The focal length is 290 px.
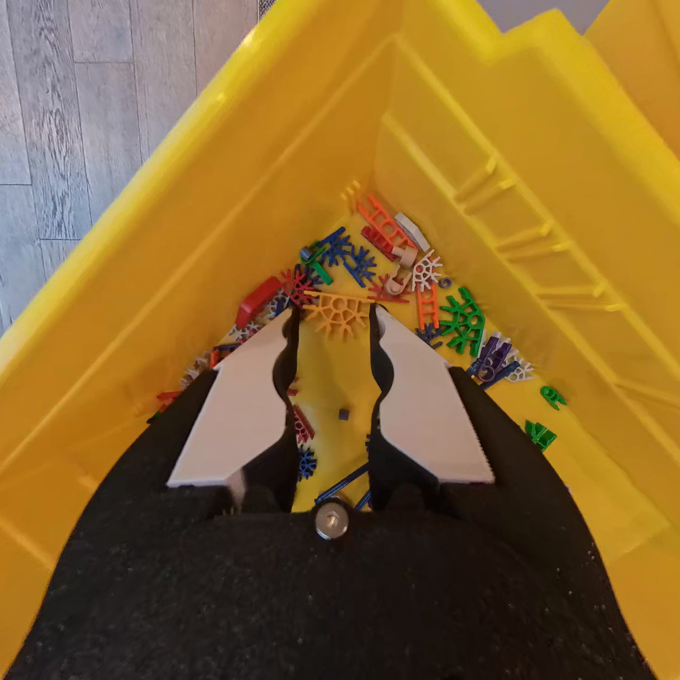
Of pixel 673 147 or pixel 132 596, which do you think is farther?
pixel 673 147

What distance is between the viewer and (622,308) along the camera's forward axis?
80mm

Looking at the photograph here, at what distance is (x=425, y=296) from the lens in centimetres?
15.4

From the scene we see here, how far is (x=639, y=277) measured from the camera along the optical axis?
0.230ft

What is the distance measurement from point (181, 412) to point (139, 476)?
1.8cm

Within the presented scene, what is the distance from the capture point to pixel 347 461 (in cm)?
17.2

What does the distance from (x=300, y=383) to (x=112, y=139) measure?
1.038m

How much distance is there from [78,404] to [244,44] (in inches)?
4.75

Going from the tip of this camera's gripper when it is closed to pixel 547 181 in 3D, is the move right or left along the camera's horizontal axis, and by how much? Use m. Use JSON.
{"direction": "right", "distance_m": 0.051}

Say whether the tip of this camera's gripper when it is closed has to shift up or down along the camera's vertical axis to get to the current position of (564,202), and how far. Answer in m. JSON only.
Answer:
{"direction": "up", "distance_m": 0.020}

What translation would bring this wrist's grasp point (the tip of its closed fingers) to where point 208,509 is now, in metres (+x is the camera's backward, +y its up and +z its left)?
(0.095, -0.048, 0.026)

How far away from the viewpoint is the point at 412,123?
0.300ft

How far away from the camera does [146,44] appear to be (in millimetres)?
742

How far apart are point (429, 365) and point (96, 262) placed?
9.4 cm

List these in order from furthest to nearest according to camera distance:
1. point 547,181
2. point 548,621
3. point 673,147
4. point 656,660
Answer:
point 656,660 → point 673,147 → point 547,181 → point 548,621

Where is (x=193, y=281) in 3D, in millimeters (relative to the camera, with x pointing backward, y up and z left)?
(-95, 20, 49)

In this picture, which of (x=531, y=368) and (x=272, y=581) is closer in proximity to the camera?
(x=272, y=581)

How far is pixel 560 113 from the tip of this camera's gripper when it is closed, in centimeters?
11.0

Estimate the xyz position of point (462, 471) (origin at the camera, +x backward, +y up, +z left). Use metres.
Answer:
(-0.065, -0.030, -0.028)

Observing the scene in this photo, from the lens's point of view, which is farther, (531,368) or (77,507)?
(531,368)

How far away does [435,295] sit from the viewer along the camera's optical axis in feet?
0.488

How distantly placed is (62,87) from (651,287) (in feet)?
4.184

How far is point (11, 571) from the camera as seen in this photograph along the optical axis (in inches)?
3.84

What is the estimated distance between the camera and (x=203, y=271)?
0.310 feet

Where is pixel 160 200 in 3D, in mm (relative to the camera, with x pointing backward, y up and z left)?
(-61, 30, 39)

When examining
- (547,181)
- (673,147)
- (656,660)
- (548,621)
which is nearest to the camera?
(548,621)

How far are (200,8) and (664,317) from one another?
1141 mm
